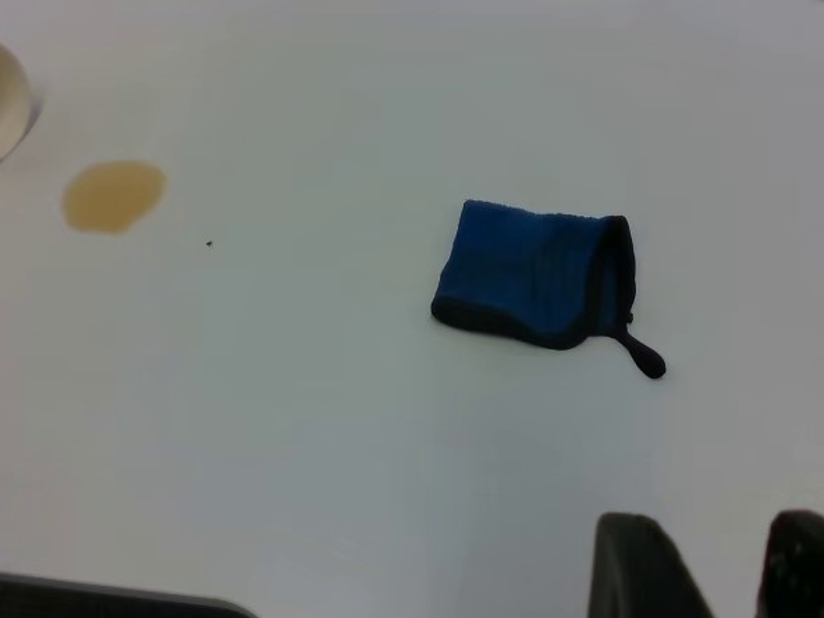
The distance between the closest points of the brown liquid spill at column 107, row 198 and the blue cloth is 21.7 cm.
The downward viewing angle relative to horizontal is 56 degrees.
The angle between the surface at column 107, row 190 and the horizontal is 0 degrees.
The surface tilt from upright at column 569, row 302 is 83 degrees.
